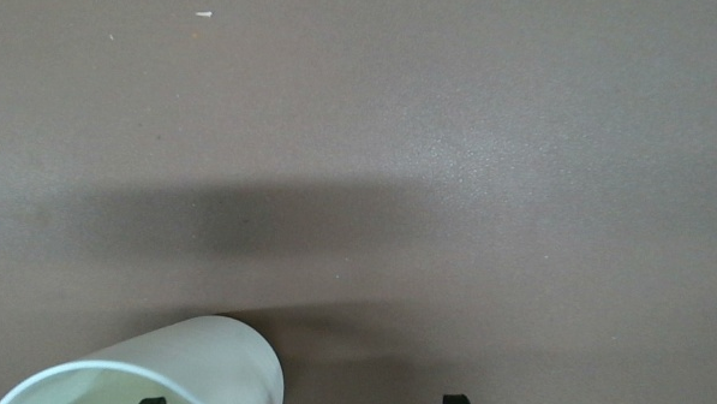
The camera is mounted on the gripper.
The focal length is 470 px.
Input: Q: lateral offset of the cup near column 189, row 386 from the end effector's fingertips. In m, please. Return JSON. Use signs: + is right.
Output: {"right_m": -0.025}
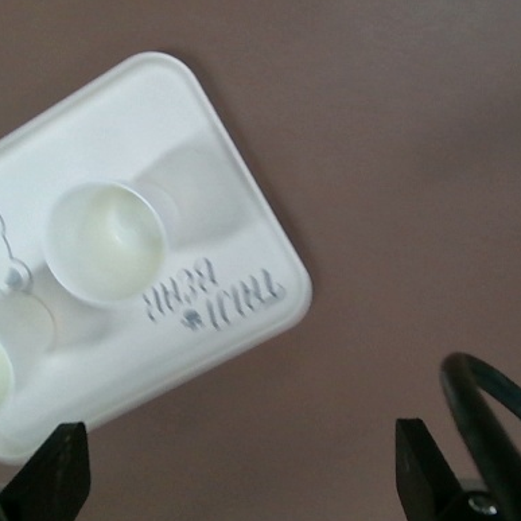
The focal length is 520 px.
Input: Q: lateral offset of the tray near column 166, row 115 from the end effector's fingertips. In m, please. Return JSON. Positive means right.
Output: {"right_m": -0.064}
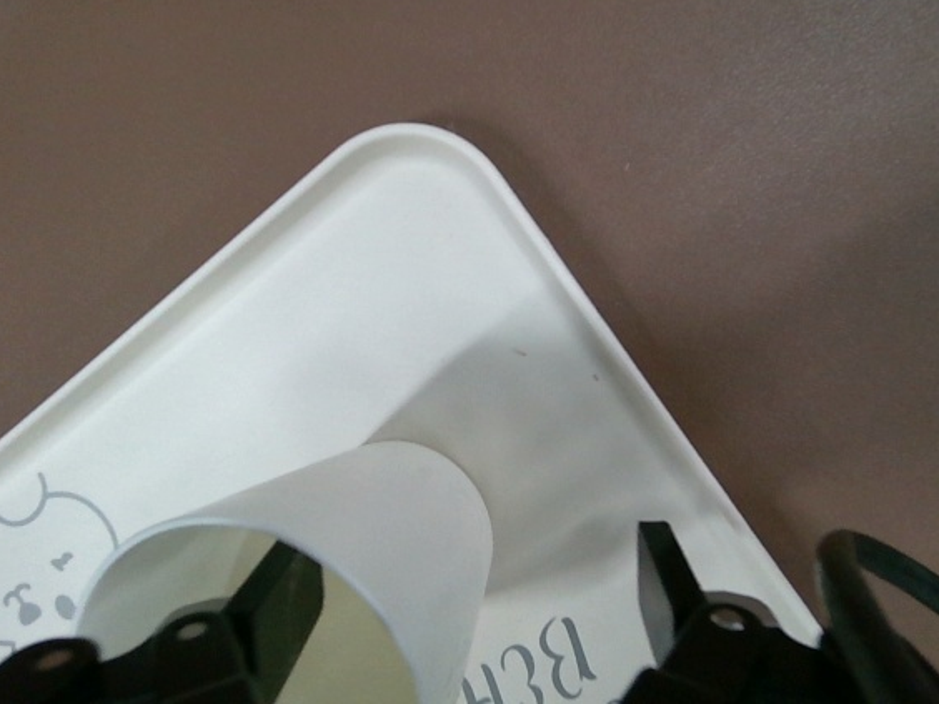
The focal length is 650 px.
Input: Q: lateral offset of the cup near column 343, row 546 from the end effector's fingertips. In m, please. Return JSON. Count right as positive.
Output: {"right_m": -0.024}
